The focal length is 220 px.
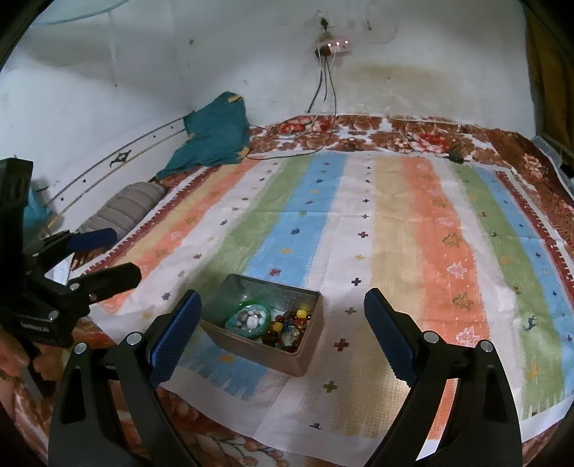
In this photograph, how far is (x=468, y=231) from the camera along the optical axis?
0.357 metres

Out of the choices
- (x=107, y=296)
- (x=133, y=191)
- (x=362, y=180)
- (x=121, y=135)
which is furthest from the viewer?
(x=121, y=135)

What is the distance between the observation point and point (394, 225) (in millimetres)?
415

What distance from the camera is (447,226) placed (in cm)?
38.0

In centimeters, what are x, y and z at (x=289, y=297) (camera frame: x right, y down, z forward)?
(0.4, 8.5, 29.2)

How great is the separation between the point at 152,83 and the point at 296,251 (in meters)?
1.334

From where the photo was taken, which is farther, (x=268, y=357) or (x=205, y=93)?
(x=205, y=93)

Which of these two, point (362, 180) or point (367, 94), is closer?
point (362, 180)

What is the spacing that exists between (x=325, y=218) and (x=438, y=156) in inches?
22.58

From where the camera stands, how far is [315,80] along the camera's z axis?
89.4 centimetres

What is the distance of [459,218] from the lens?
0.390 meters

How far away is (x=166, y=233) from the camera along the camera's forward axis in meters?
0.558

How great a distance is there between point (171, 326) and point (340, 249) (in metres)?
0.356

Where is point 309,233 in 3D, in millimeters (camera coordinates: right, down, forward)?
(46, -2, 455)

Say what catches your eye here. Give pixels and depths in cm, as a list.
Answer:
- teal garment (215, 133): 97.5 cm
- grey rolled pillow (126, 208): 65.4 cm
- rectangular metal tin (287, 356): 19.8 cm
- striped cloth (395, 223): 42.1 cm

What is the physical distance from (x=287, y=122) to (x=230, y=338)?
109.1cm

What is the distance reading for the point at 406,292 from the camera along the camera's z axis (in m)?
0.297

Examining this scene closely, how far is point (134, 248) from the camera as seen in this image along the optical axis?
1.736ft
